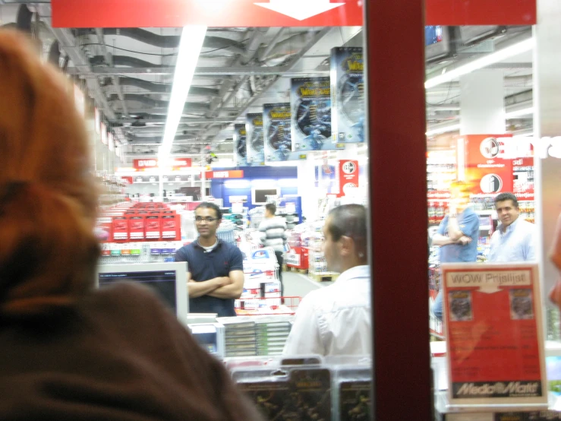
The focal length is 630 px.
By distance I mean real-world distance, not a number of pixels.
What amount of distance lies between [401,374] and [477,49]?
4.56 meters

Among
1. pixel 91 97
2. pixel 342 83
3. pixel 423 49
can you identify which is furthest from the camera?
pixel 91 97

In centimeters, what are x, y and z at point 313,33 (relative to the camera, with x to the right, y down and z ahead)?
(52, -283, 1004)

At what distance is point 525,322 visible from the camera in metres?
2.22

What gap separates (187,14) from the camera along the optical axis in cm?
378

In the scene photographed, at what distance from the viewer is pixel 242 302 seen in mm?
6812

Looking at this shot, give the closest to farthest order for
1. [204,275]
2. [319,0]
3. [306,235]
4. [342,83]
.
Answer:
[319,0]
[204,275]
[342,83]
[306,235]

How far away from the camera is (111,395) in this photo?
678mm

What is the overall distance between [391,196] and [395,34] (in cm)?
52

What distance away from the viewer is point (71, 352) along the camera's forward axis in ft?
2.28

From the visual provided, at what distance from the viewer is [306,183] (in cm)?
2412

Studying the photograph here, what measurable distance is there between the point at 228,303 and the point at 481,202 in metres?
5.71

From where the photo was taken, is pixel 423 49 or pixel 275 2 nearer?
pixel 423 49

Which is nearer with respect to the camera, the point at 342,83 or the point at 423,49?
the point at 423,49

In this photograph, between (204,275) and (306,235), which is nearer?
(204,275)

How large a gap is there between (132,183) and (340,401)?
70.0 ft

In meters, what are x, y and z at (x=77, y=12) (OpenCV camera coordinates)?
(-1.13, -1.10, 3.48)

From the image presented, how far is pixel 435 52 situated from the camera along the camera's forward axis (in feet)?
8.72

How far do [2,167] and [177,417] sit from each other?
0.34 meters

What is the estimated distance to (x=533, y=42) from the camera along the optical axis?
3.62 meters

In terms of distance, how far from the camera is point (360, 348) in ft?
7.79

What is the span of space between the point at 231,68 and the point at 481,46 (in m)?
6.54

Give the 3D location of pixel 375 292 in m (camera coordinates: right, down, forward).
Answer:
(0.31, 0.26, 2.03)
